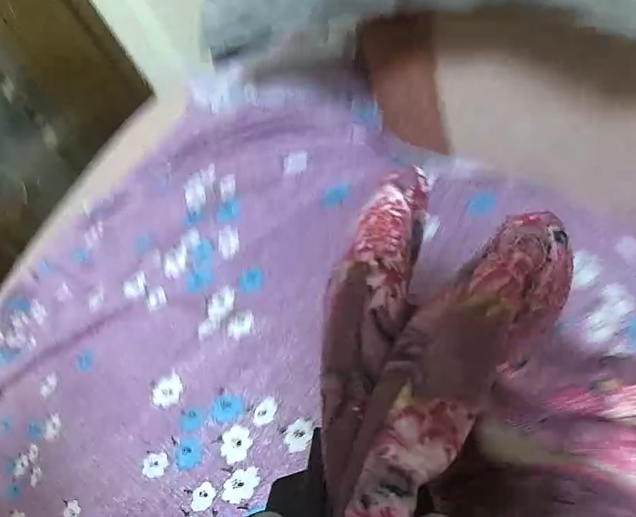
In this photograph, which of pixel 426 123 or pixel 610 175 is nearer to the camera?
pixel 610 175

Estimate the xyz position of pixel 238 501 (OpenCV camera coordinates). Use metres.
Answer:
(-0.051, 0.146, 0.230)

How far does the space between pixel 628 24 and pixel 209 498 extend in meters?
0.369

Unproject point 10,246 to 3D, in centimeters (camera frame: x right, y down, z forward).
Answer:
(-75.7, -6.3, 87.2)

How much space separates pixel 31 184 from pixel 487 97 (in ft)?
3.347

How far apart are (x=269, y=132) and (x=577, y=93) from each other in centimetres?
30.0

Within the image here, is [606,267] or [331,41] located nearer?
[606,267]

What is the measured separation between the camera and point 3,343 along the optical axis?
0.436 metres

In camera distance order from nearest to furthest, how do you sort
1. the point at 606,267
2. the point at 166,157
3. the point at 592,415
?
the point at 592,415 < the point at 606,267 < the point at 166,157

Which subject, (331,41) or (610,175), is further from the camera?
(331,41)

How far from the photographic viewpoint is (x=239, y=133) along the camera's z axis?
456mm

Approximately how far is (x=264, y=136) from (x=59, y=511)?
40.8 centimetres

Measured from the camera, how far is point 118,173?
0.605m

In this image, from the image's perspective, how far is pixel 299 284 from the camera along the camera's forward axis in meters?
0.330

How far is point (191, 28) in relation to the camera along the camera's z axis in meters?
0.929

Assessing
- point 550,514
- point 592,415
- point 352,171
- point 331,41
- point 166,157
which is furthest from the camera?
point 166,157

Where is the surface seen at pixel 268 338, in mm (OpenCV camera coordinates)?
(-36, 57, 307)

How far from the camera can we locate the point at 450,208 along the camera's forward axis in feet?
1.080

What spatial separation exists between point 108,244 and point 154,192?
8.4cm

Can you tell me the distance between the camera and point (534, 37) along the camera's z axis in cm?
24.5

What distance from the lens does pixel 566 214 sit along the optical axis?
0.283 meters

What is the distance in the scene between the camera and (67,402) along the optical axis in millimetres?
348

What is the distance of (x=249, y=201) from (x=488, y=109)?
0.752 feet
